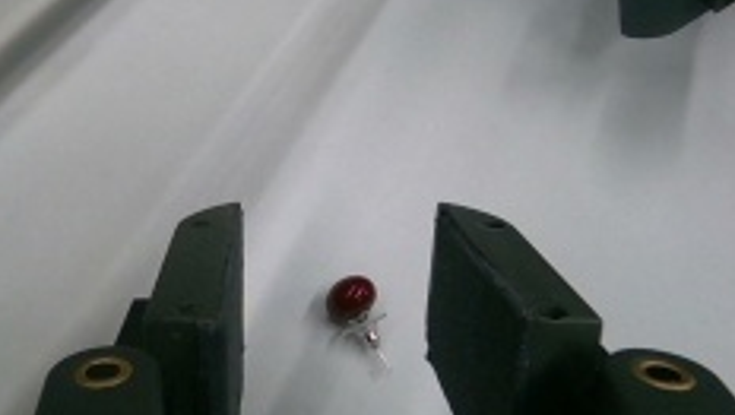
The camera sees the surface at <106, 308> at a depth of 13.8 cm.
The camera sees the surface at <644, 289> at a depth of 18.0 cm.
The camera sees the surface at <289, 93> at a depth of 18.5 cm.
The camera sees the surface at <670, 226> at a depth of 19.4 cm.
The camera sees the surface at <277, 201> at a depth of 16.5 cm.
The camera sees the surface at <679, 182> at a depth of 20.4 cm.
